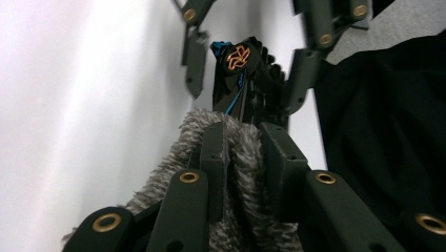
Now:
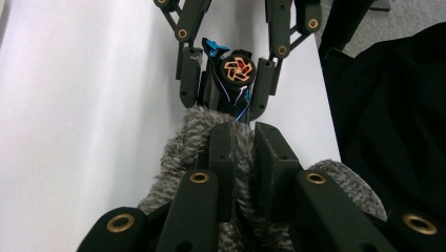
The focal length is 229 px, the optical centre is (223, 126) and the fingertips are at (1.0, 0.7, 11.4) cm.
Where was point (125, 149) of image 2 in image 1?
[108, 135]
